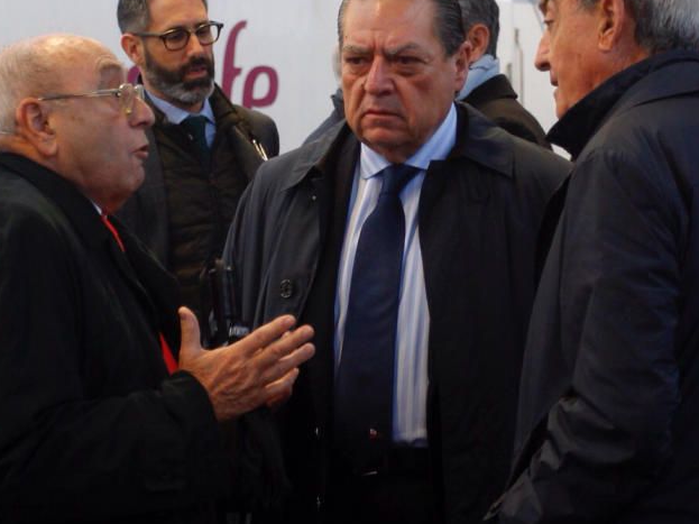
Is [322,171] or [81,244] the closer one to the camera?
[81,244]

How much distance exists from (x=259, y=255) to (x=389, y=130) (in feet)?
1.39

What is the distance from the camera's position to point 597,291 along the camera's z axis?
1804 mm

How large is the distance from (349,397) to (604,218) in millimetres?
777

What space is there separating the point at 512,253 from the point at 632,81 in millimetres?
575

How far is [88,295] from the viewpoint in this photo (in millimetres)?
2085

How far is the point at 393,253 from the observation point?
2.50 meters

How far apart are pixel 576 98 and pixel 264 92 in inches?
202

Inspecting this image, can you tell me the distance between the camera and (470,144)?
8.51 feet

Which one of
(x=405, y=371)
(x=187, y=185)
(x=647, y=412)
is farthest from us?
(x=187, y=185)

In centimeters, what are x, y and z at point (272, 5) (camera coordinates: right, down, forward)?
(-42, -140, 718)

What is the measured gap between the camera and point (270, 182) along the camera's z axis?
2742mm

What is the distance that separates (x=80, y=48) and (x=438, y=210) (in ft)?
2.37

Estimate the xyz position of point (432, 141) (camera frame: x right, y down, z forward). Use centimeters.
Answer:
(16, -24, 258)

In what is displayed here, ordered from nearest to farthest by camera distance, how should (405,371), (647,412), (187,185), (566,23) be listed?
(647,412) < (566,23) < (405,371) < (187,185)

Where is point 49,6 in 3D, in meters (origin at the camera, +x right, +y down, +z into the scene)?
(-1.36, -1.16, 6.01)

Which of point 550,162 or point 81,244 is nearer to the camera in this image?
point 81,244

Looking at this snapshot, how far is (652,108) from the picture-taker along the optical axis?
1.92m

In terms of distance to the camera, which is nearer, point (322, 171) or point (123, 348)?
point (123, 348)

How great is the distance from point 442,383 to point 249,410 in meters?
0.37

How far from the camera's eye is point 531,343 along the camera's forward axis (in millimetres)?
1958

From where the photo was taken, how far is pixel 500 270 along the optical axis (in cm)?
247

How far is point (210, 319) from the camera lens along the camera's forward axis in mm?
2579
